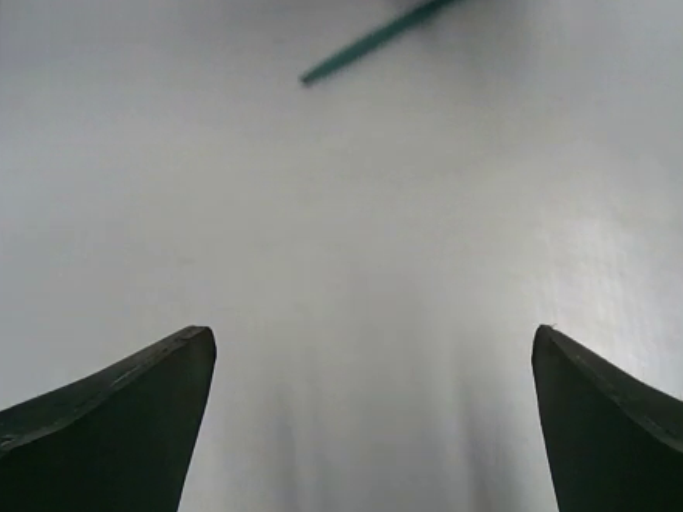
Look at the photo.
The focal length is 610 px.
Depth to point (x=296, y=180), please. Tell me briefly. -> Around 354 mm.
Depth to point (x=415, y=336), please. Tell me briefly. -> Around 313 mm.
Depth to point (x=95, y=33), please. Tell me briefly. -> Around 422 mm.
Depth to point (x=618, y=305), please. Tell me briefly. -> Around 289 mm.
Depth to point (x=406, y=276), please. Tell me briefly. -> Around 322 mm.
